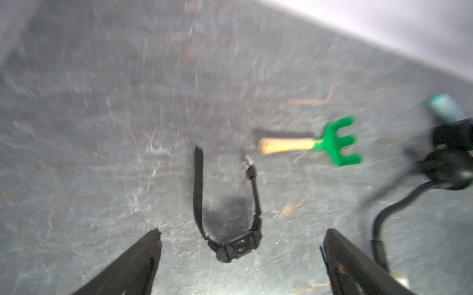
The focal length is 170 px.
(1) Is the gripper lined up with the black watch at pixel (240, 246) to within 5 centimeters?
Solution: no
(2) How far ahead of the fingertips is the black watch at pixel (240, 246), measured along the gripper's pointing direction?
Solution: around 0.057 meters
